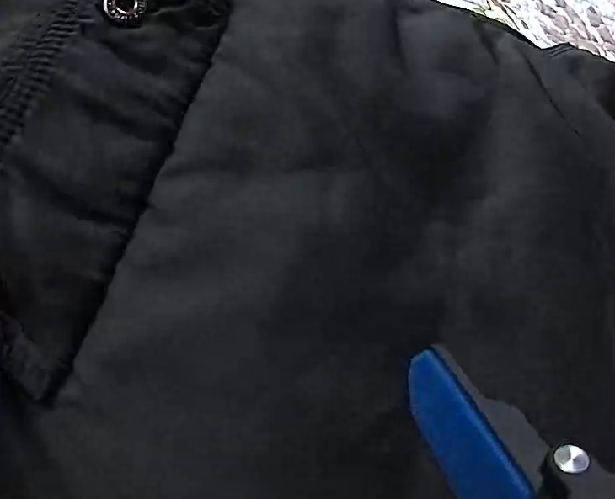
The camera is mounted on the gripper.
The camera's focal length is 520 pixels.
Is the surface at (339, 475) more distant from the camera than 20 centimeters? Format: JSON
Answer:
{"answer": false}
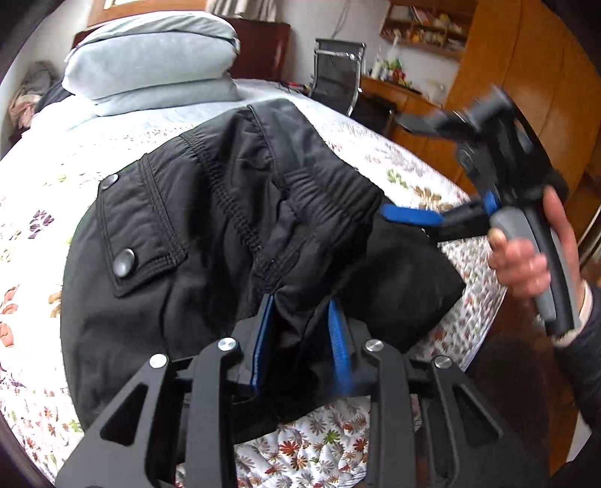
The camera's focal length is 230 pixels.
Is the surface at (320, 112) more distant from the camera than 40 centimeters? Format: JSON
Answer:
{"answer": true}
